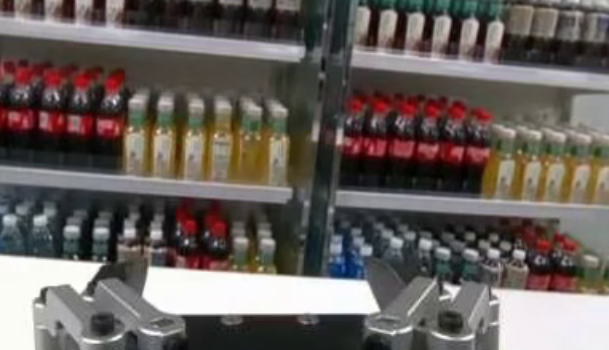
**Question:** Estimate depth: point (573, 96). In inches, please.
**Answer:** It's roughly 73.6 in from the lens.

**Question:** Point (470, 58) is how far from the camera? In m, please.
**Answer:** Point (470, 58) sits about 1.462 m away.

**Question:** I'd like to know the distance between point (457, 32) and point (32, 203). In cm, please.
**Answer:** I'd say 122.2 cm.

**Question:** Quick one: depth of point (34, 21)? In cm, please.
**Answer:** I'd say 115.6 cm.

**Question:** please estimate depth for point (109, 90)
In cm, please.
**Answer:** It's roughly 124.1 cm from the lens.

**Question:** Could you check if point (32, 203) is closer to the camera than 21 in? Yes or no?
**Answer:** No.

